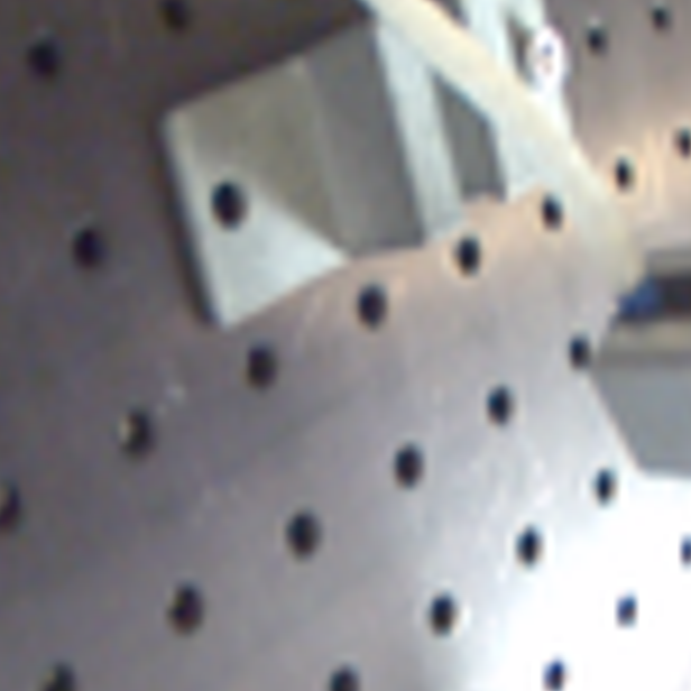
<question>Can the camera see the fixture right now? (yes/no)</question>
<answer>Yes.</answer>
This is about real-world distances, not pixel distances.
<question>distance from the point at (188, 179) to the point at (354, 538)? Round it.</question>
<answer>6 cm.</answer>
